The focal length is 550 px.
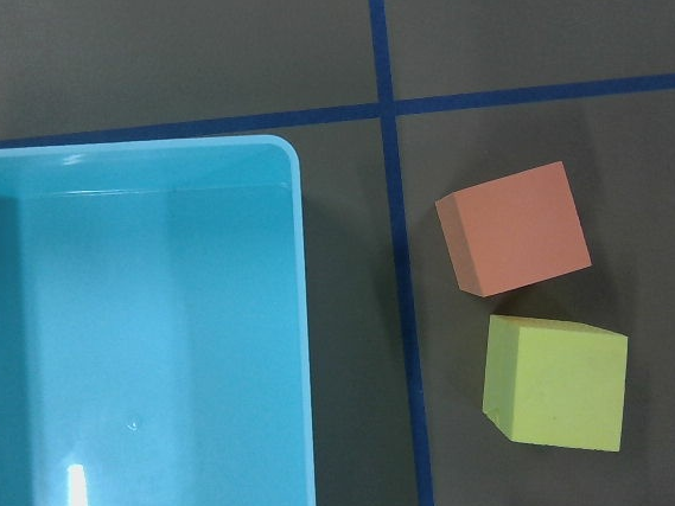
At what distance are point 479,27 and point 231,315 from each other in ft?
0.811

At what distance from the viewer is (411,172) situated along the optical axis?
35.9 cm

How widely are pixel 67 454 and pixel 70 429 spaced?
1.7 cm

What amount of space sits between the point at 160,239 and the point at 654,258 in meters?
0.321

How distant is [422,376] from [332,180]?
140 mm

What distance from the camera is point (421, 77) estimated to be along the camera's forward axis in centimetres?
35.8

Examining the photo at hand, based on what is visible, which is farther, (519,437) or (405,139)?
(405,139)

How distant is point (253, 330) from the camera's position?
35.7cm

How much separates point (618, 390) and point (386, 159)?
19.1cm

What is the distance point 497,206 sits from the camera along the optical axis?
305mm

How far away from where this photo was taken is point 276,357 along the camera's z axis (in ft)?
1.173

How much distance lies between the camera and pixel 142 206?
1.165 feet

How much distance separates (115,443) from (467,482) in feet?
0.757

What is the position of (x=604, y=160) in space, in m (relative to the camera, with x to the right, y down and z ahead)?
(0.173, -0.060, 0.360)

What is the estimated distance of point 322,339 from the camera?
0.359 meters

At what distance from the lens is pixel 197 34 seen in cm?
35.6

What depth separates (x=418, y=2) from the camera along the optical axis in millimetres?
358

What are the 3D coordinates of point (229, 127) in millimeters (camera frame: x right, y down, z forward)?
(-71, -82, 358)

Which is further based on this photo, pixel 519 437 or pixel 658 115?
pixel 658 115

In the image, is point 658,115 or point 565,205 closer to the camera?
point 565,205

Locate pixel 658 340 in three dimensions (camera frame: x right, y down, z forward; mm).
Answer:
(209, 57, 361)
